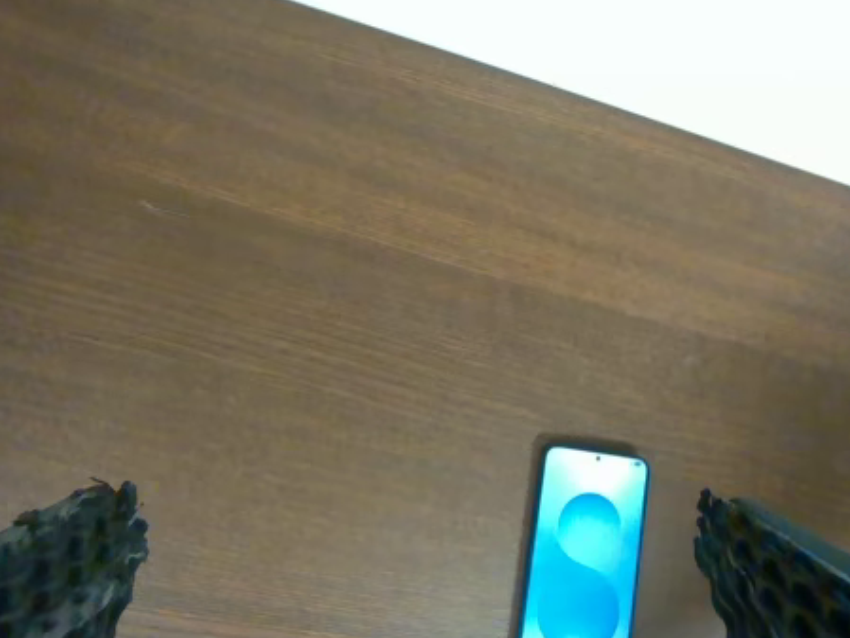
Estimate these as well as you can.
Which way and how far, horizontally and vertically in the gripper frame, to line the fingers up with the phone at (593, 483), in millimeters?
It's 107 mm right and 213 mm down.

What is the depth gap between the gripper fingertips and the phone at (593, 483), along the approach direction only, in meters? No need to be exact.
0.25 m along the approach axis.

